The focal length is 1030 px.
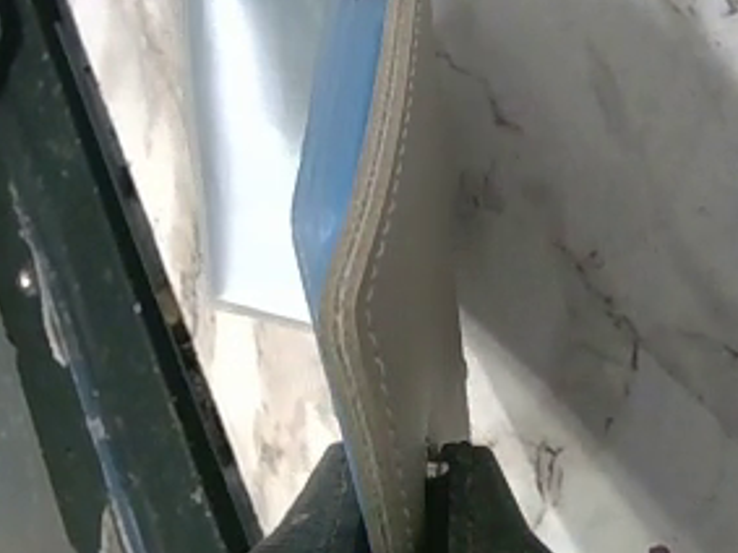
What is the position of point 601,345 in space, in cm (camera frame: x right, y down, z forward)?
(4.6, 1.4, 19.8)

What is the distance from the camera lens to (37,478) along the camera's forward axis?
18.63 inches

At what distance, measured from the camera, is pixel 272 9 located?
0.18 metres

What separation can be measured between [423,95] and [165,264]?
0.25 m

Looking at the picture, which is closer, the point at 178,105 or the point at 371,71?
the point at 371,71

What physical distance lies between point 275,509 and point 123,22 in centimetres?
17.9

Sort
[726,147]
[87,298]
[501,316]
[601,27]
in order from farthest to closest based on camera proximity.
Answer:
[87,298]
[501,316]
[601,27]
[726,147]

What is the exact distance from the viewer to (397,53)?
0.379 feet

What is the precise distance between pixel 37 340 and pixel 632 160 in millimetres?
334

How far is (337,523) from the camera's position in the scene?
11.0 centimetres

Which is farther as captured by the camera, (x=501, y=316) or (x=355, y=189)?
(x=501, y=316)

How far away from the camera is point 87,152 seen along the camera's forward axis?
411 millimetres

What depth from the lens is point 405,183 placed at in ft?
0.38

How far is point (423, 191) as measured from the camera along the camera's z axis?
0.408ft

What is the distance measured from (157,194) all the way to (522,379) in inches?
7.09

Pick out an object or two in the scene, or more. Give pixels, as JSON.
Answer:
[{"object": "pale blue card", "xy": [251, 92]}]

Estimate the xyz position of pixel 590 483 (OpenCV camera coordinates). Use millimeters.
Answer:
(45, 42, 203)

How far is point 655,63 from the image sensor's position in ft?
0.60
